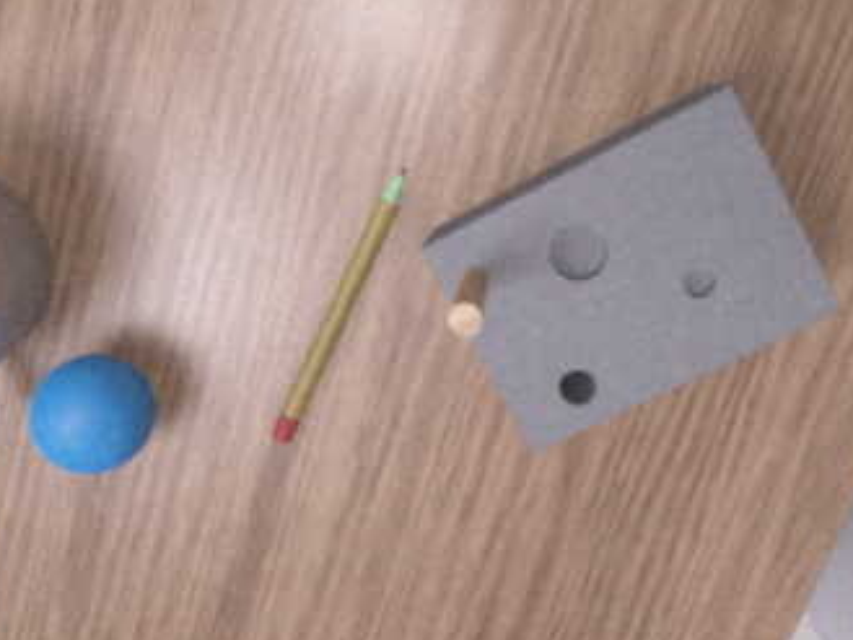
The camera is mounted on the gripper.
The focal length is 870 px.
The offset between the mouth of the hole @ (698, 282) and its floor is 0.2 in.
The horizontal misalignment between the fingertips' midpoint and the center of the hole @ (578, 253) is 1.0 in.
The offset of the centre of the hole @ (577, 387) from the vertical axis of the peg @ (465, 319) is 1.9 in.
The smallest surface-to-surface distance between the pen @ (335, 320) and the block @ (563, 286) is 0.5 in.
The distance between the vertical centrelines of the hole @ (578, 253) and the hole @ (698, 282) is 1.5 in.
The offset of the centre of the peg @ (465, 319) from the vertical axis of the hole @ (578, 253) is 1.3 in.
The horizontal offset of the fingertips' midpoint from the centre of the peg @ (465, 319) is 0.4 in.
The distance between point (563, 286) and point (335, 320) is 3.4 in.
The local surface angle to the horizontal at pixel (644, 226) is 0°.
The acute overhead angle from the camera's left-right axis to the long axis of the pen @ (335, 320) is 65°.
